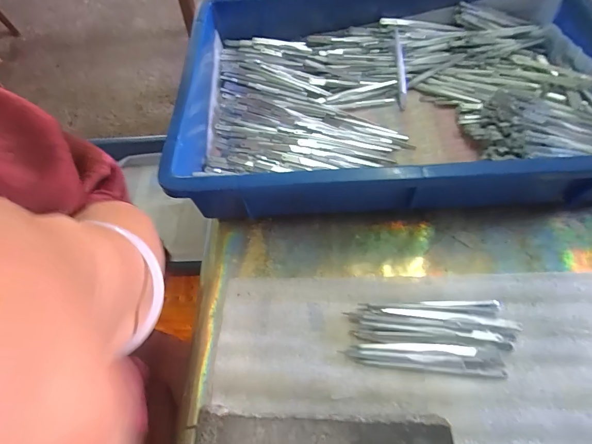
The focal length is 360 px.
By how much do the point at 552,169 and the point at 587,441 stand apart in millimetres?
191

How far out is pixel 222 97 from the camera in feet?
1.45

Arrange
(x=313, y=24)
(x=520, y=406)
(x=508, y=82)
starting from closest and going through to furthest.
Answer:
(x=520, y=406) < (x=508, y=82) < (x=313, y=24)

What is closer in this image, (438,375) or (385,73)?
(438,375)

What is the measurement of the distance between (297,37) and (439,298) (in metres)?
0.36

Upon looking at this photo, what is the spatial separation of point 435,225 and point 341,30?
276 mm

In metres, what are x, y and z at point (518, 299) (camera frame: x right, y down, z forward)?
(0.182, 0.063, 0.299)

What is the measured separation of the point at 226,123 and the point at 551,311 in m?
0.36

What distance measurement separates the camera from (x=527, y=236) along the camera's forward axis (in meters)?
0.33

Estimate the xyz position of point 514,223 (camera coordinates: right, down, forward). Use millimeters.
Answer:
(202, 1, 338)

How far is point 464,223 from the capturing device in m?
0.34

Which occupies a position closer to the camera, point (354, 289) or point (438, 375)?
point (438, 375)

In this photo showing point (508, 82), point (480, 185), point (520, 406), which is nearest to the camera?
point (520, 406)

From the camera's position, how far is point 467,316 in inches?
11.38

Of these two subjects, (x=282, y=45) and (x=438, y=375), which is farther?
(x=282, y=45)

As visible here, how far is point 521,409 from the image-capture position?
0.26 meters

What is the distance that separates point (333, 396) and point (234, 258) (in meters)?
0.15

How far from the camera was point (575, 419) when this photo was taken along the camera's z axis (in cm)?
25.3

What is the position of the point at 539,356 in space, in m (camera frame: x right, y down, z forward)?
(0.185, 0.102, 0.277)

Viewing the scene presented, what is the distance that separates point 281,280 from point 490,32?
15.12 inches

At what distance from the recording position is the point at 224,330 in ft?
0.99

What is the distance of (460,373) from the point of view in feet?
0.89

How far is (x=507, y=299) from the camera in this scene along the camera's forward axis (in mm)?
299
